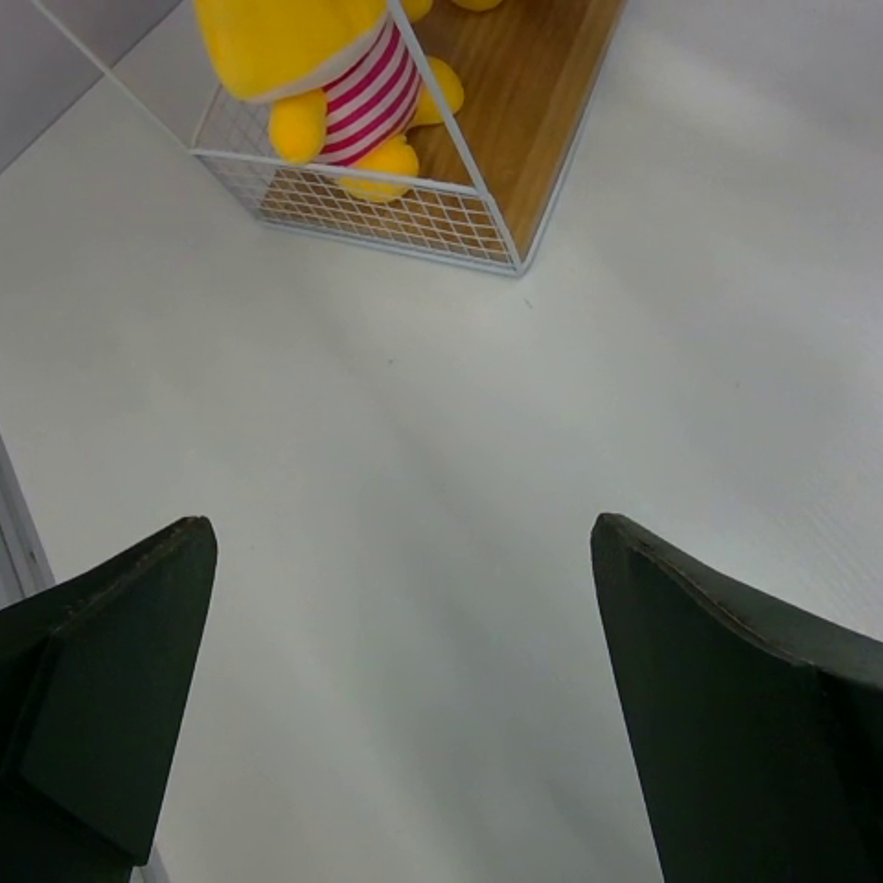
Figure out the distance from the fingertips to the yellow toy at pixel x=335, y=72. [cm] Digits only.
28.9
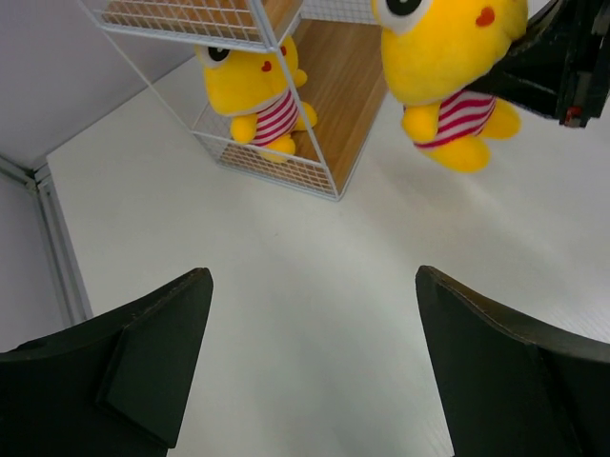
Figure out the distance from the fingertips to the yellow toy at pixel x=441, y=45. [cm] Digits only.
19.0
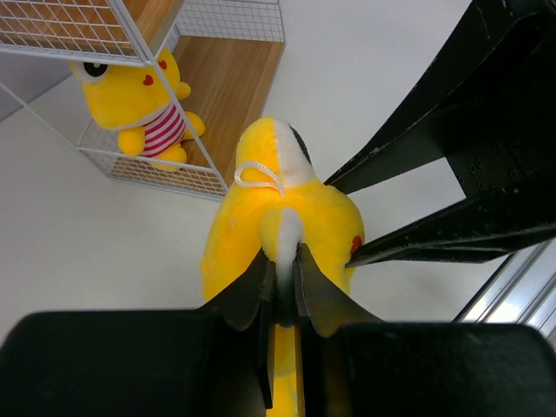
Figure out the distance from the fingertips to the yellow toy at pixel x=128, y=100. [cm] Digits only.
29.6
